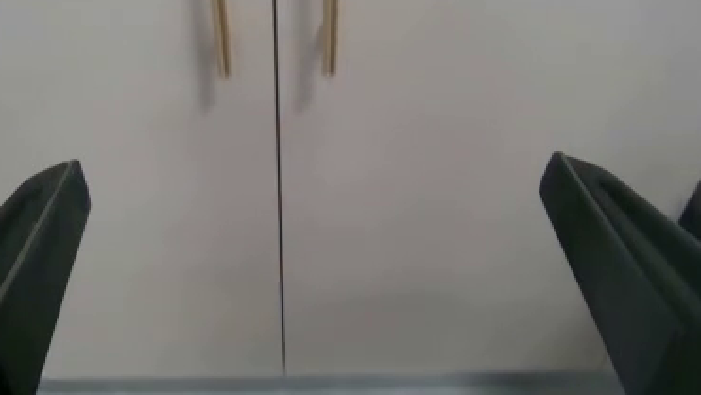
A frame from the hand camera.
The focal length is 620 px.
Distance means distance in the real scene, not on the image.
The vector from the spot at pixel column 588, row 63 to the spot at pixel column 439, row 38 has a length of 12.1 cm.
Of the spot at pixel column 516, row 350 and the spot at pixel column 588, row 63, the one nearer the lens is the spot at pixel column 588, row 63.
Seen from the camera, the spot at pixel column 543, row 63 lies at a depth of 48.1 cm.
Relative to the camera, the spot at pixel column 439, row 38 sits at a depth of 45.4 cm.
